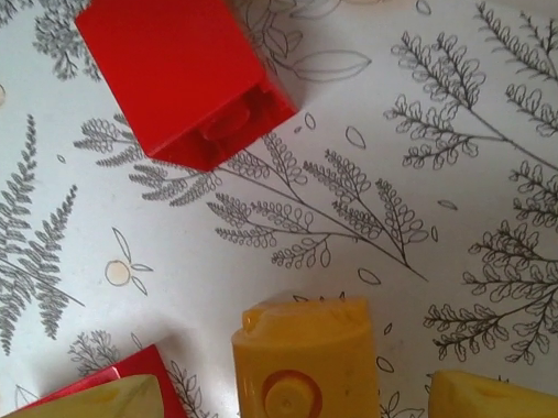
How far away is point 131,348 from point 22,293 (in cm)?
4.3

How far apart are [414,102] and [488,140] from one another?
21mm

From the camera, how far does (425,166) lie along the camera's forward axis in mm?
110

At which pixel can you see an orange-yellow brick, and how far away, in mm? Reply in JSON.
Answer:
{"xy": [309, 407], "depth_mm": 86}

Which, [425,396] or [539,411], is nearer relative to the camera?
[539,411]

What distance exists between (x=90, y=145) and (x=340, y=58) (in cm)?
8.0

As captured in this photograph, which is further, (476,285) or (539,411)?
(476,285)

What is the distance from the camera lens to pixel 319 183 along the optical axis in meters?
0.12

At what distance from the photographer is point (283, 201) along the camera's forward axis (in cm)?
11.9

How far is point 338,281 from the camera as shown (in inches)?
4.51

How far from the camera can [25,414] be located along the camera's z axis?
72mm

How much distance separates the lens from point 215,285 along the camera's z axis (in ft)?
0.41

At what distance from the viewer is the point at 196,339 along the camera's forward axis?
0.12 metres

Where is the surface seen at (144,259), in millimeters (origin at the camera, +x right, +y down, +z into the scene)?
(-40, 15, 130)

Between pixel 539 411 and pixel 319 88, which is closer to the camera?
pixel 539 411

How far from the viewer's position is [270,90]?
9.9cm

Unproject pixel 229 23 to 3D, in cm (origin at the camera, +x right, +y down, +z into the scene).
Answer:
(-1.0, -3.8, 9.0)
